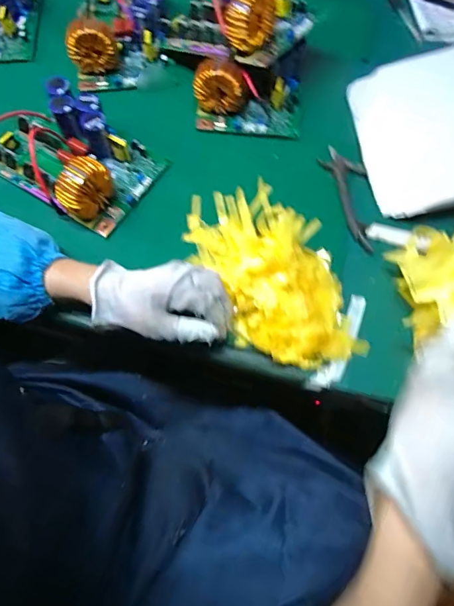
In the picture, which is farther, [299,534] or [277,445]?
[277,445]

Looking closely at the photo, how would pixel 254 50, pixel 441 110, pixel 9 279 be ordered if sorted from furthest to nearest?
pixel 441 110
pixel 254 50
pixel 9 279

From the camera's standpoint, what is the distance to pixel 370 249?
1.560ft

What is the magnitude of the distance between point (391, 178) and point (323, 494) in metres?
0.471

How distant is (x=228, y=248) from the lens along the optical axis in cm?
46.4

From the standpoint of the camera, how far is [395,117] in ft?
1.916

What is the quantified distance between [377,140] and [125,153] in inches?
14.69

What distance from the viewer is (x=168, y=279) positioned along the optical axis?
0.385m

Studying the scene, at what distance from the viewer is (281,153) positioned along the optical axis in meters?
0.532

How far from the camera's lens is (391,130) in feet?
1.959

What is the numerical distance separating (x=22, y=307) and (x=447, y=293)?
1.369 ft

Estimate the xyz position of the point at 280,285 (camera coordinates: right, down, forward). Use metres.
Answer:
(0.055, -0.018, 0.416)

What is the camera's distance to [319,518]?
0.412m

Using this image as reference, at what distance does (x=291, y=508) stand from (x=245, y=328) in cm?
19.8

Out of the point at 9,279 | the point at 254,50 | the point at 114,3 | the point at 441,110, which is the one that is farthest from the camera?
the point at 114,3

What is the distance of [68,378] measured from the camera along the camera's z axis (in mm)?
492

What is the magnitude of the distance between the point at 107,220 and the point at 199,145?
0.166 meters

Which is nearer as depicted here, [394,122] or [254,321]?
[254,321]

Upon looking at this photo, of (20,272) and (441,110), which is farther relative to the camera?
(441,110)

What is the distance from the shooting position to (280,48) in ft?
1.662

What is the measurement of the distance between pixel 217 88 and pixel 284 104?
9.9cm

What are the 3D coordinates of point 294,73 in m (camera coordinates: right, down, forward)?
(0.091, -0.310, 0.552)

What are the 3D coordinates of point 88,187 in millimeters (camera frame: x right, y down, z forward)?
(-152, -126, 440)
